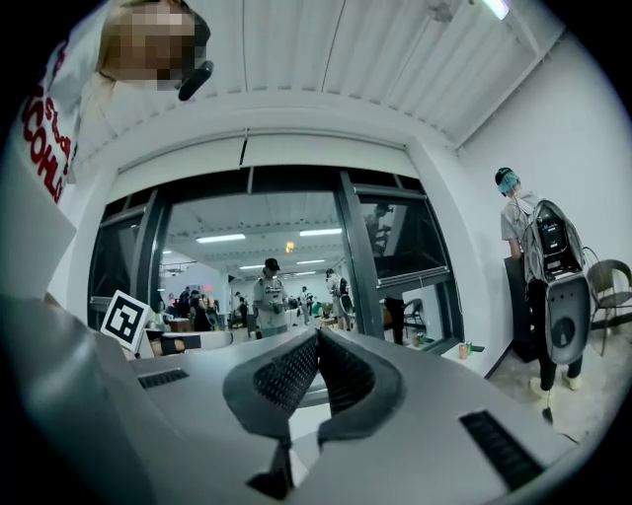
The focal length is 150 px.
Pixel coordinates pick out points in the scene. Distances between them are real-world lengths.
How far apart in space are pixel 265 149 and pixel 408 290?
1.653 metres

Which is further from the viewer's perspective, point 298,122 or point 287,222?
point 287,222

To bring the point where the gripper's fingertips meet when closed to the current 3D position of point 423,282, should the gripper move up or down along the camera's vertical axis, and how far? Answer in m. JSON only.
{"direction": "down", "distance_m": 0.172}

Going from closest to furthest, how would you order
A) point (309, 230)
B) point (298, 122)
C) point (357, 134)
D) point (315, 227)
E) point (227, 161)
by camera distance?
point (227, 161) → point (298, 122) → point (357, 134) → point (309, 230) → point (315, 227)

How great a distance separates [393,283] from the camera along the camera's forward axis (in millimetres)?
1012

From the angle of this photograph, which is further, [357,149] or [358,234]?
[357,149]

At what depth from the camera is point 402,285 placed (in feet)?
3.369

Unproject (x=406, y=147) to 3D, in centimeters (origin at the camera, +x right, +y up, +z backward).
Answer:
(105.5, 132.1, -143.2)

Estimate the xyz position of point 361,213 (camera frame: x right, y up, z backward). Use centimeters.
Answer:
(32.1, 32.0, -109.5)

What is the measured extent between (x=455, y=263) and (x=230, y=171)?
2386 millimetres

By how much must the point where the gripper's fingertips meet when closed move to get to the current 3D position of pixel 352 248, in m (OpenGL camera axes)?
(0.247, 0.106, -0.993)

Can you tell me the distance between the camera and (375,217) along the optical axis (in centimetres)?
117.3

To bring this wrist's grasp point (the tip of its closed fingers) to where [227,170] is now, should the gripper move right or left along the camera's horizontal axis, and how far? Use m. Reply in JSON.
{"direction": "left", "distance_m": 0.731}

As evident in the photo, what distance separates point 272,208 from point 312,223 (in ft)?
3.993

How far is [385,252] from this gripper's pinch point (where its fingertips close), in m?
1.112

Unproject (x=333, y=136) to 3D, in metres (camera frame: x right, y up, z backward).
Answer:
(0.135, 1.216, -1.282)

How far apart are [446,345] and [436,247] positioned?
3.065 ft

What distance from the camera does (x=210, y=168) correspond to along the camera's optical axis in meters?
0.952

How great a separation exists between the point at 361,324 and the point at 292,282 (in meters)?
4.748

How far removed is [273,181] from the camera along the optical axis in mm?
1361

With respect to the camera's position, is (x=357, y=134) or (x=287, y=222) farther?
(x=287, y=222)

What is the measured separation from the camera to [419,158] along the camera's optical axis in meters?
1.307

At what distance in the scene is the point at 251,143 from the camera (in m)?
1.083

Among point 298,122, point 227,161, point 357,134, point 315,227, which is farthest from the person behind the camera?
point 315,227

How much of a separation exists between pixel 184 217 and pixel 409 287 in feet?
13.537

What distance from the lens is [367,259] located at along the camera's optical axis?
98.5 centimetres

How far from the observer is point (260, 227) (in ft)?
11.869
